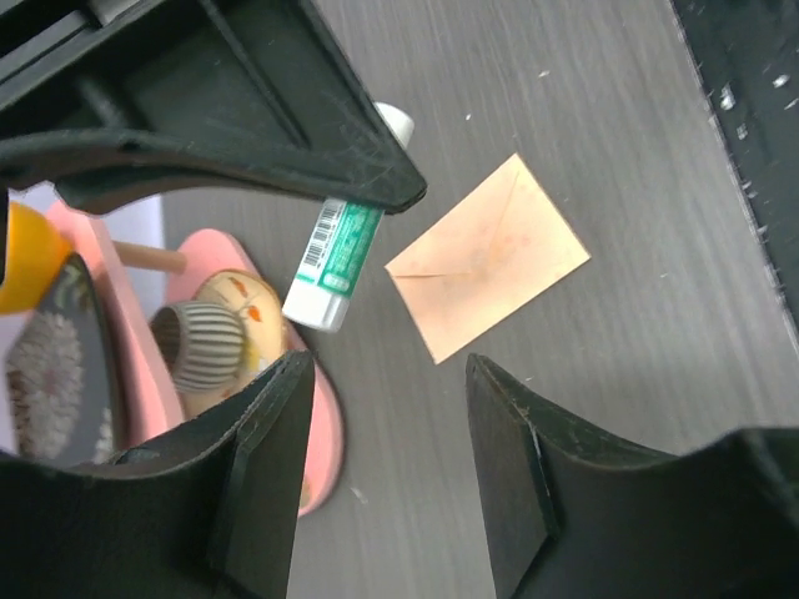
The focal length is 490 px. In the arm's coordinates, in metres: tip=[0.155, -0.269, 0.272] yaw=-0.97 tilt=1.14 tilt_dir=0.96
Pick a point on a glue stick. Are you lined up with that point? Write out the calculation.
Glue stick: pixel (322, 286)
Going straight down, the gripper lands at: (614, 365)
Error right in the image ≈ -0.014 m
Error up in the image ≈ 0.022 m
Image right, in the arm's axes = (cos(yaw), sin(yaw)) = (cos(-0.97), sin(-0.97)) = (0.565, -0.825)
Image up, in the arm's axes = (-sin(yaw), cos(yaw)) = (0.825, 0.565)
Move = error right × image right + error up × image up = -0.014 × (0.565, -0.825) + 0.022 × (0.825, 0.565) = (0.010, 0.024) m
New position = tip + move = (0.155, -0.269) + (0.010, 0.024) = (0.165, -0.245) m
Distance to move = √(0.010² + 0.024²) = 0.026 m
Lined up (within 0.02 m)? 0.026 ≥ 0.02, so no
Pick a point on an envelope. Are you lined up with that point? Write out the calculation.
Envelope: pixel (503, 246)
Going straight down, the gripper lands at: (614, 365)
Error right in the image ≈ -0.080 m
Error up in the image ≈ 0.099 m
Image right, in the arm's axes = (cos(yaw), sin(yaw)) = (cos(-0.97), sin(-0.97)) = (0.565, -0.825)
Image up, in the arm's axes = (-sin(yaw), cos(yaw)) = (0.825, 0.565)
Move = error right × image right + error up × image up = -0.080 × (0.565, -0.825) + 0.099 × (0.825, 0.565) = (0.036, 0.122) m
New position = tip + move = (0.155, -0.269) + (0.036, 0.122) = (0.191, -0.147) m
Distance to move = √(0.036² + 0.122²) = 0.127 m
Lined up (within 0.02 m)? 0.127 ≥ 0.02, so no
